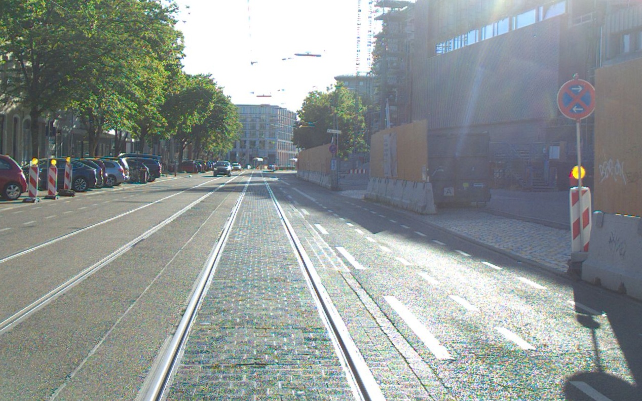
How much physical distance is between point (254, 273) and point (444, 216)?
14.4m

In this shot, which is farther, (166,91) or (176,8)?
(166,91)

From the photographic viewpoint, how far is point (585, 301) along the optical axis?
33.6ft

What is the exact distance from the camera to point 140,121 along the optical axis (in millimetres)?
56723

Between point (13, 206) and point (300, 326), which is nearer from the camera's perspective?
point (300, 326)

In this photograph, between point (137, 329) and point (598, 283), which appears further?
point (598, 283)

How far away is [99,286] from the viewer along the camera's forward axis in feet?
31.7

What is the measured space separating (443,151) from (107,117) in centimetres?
2356

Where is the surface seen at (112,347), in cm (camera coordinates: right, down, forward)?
(-170, 115, 668)

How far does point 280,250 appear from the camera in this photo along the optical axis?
1416cm

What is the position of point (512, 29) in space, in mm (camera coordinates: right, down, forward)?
(16134, -13734, 69009)

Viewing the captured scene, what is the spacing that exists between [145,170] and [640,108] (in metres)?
47.9

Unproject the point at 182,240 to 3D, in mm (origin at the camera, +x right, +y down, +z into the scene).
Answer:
(-2595, 721, 15317)

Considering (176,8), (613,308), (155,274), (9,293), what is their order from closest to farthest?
(9,293) → (613,308) → (155,274) → (176,8)

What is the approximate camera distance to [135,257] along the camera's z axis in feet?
41.5

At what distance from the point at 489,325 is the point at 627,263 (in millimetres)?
3899

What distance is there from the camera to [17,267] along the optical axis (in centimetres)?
1111

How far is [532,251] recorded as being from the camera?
52.5ft

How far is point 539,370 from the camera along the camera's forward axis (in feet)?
21.1

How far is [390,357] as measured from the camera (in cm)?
663

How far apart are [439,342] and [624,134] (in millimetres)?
5535

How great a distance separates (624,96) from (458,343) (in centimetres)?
580

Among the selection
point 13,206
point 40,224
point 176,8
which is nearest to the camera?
point 40,224
